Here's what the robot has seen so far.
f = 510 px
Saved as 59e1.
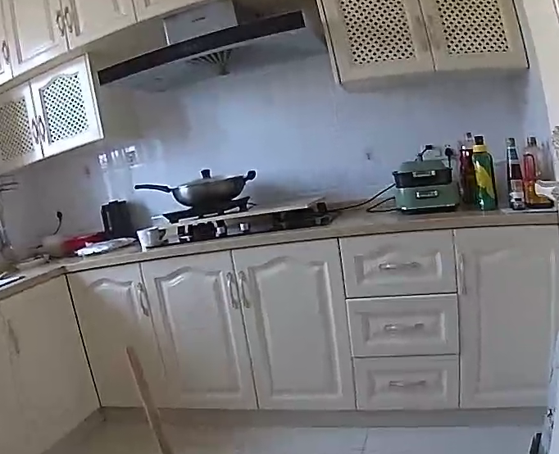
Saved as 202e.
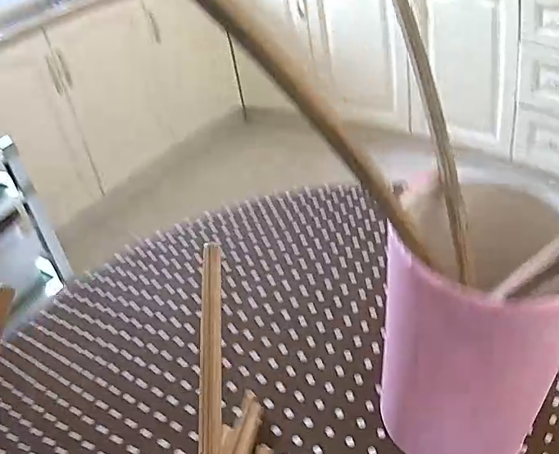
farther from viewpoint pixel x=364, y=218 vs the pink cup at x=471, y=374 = pixel x=364, y=218
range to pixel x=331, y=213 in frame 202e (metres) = 0.4
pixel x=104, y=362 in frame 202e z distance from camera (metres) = 0.3
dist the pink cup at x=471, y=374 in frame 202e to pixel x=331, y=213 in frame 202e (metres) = 0.2
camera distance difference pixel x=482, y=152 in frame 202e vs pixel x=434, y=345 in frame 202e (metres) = 1.5
